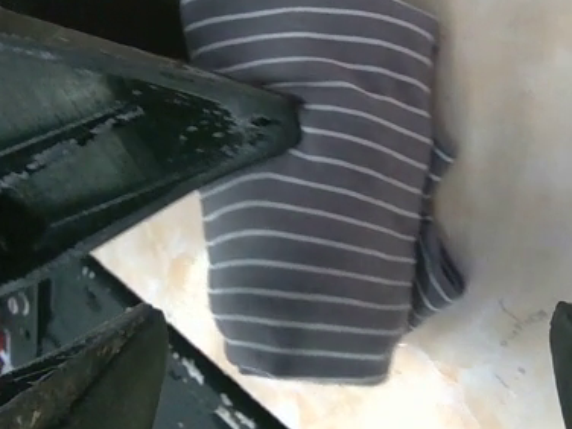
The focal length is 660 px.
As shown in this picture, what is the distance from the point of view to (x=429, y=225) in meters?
0.182

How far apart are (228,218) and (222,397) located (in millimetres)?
139

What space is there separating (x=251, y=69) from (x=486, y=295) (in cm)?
8.6

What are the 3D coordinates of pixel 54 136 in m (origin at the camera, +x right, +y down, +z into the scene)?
(-0.050, -0.017, 0.153)

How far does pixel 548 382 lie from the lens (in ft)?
0.539

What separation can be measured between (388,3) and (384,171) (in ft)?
0.136

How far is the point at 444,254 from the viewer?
18.1 cm

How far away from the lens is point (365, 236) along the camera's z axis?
15.8 cm

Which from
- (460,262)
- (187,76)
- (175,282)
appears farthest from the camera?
(175,282)

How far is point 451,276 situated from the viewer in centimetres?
17.9

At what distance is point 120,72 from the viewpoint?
14.4 cm

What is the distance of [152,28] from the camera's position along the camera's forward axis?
184mm

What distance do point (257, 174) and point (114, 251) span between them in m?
0.188

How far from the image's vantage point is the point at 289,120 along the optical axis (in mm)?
156

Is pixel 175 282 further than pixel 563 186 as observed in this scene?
Yes

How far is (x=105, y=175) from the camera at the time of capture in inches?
6.35

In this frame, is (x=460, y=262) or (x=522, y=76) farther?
(x=460, y=262)

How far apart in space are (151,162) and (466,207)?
0.082 metres

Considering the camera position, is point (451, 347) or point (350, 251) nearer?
point (350, 251)

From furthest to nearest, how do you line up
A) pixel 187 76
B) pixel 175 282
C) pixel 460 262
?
pixel 175 282
pixel 460 262
pixel 187 76

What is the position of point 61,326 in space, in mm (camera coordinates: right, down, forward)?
(-124, 63, 388)

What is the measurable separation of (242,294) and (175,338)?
0.508 ft

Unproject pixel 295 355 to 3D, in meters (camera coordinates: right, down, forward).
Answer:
(0.003, 0.033, 0.153)
